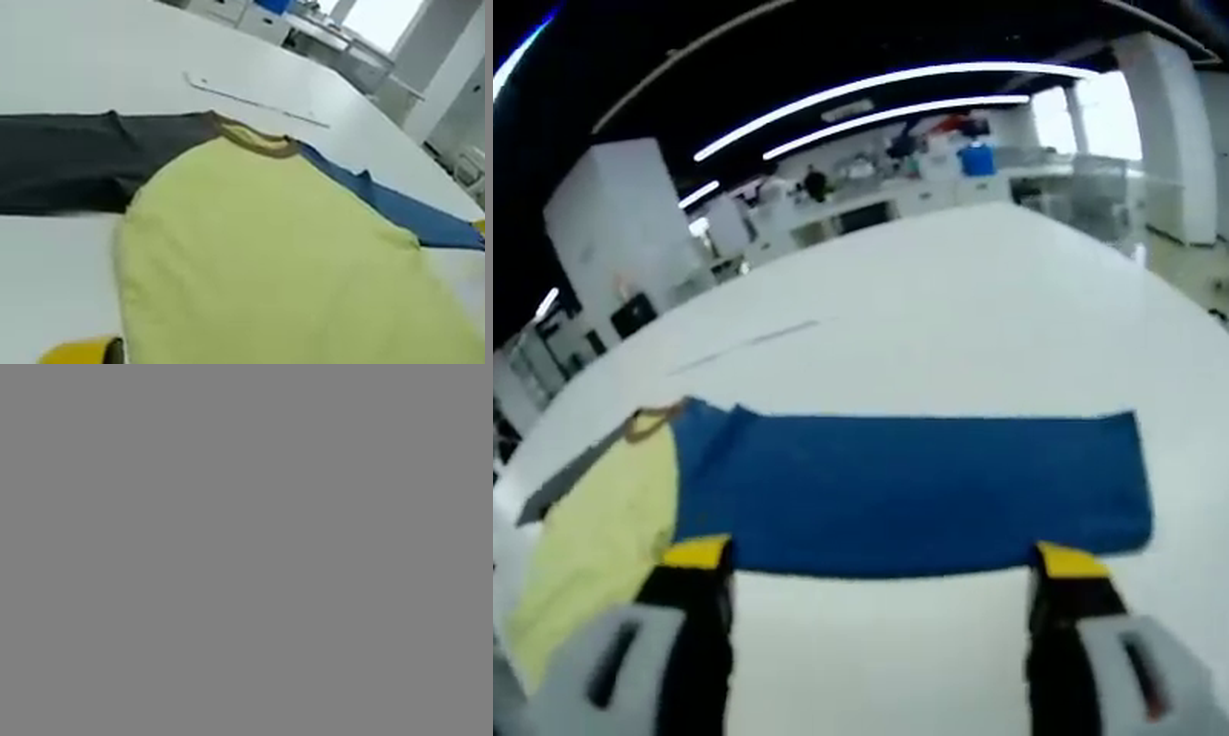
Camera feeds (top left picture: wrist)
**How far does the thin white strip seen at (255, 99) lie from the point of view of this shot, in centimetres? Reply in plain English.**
The camera is separated from the thin white strip seen at (255, 99) by 60.2 centimetres.

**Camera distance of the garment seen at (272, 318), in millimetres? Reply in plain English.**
The camera is separated from the garment seen at (272, 318) by 238 millimetres.

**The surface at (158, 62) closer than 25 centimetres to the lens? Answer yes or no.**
no

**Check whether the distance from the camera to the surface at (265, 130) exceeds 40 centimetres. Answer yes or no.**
yes

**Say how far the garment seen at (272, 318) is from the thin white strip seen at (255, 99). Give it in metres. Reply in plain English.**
The straight-line distance between the garment seen at (272, 318) and the thin white strip seen at (255, 99) is 0.433 metres.

